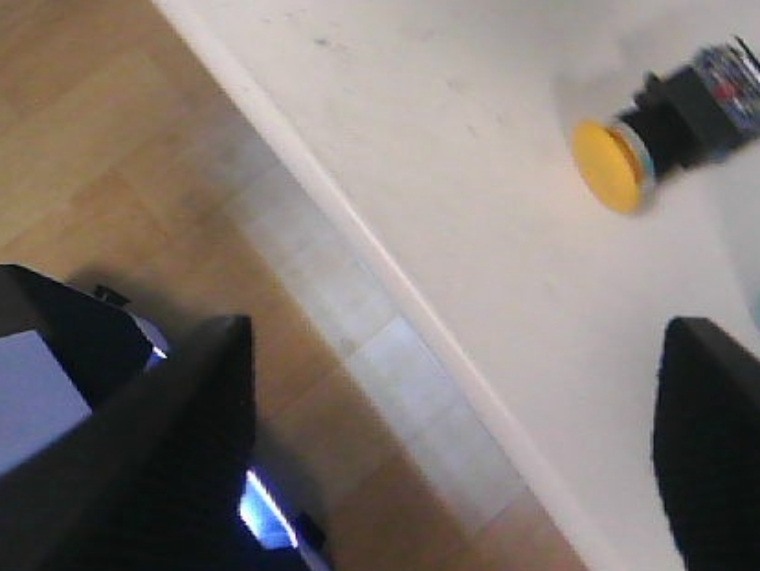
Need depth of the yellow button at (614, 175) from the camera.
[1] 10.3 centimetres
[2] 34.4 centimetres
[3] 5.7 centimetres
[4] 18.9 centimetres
2

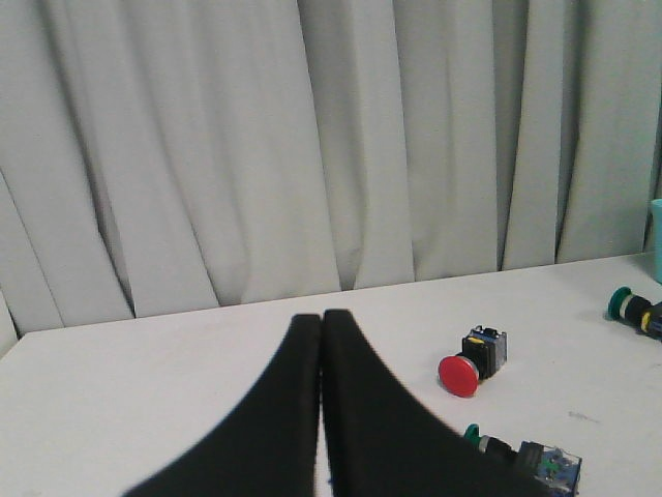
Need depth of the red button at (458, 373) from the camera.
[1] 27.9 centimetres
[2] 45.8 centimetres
2

